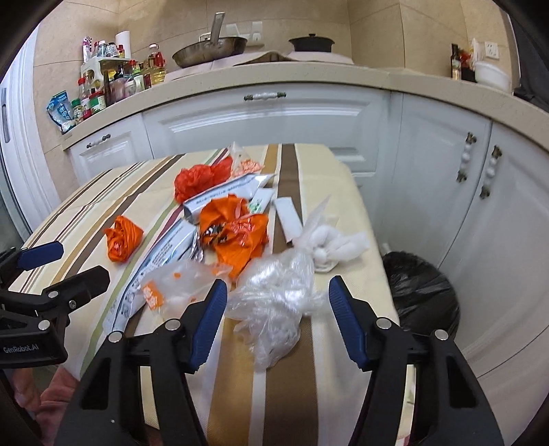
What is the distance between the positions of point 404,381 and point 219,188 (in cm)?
25.3

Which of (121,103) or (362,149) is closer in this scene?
(121,103)

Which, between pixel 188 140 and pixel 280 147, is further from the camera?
pixel 188 140

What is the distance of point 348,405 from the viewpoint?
0.284 ft

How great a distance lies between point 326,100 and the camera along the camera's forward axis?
0.542 metres

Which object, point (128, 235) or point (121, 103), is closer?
point (128, 235)

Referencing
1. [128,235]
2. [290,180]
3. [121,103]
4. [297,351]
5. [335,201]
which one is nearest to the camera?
[297,351]

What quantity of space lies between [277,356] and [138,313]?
4.88 inches

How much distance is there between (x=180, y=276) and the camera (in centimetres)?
13.0

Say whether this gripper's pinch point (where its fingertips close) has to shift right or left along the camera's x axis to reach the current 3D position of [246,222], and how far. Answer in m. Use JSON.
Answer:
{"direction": "left", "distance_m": 0.026}

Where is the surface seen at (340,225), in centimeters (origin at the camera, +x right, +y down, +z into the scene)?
(6.7, -0.6, 21.8)

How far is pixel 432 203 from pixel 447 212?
0.223ft

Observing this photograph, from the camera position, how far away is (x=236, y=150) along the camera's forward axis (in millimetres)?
340

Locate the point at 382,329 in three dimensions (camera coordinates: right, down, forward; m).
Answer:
(0.041, 0.039, 0.069)

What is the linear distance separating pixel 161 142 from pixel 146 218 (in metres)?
0.451

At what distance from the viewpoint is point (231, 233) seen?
17.3 centimetres

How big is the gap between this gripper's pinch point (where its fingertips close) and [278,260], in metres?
0.021

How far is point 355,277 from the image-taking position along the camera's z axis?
16.4 cm

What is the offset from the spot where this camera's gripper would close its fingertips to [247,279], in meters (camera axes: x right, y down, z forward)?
(-0.021, -0.004, 0.008)

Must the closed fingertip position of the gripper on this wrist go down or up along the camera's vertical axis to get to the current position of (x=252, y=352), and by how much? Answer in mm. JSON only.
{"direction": "down", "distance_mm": 43}

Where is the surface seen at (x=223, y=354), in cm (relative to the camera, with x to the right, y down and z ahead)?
(-3.6, 8.3, 12.1)

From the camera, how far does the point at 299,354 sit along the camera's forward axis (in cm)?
11.8

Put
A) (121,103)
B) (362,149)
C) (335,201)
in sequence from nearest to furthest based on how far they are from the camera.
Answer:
(335,201), (121,103), (362,149)

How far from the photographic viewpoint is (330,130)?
608mm

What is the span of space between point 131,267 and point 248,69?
1.828ft

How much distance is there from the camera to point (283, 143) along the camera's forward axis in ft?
2.041

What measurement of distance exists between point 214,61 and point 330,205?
2.325ft
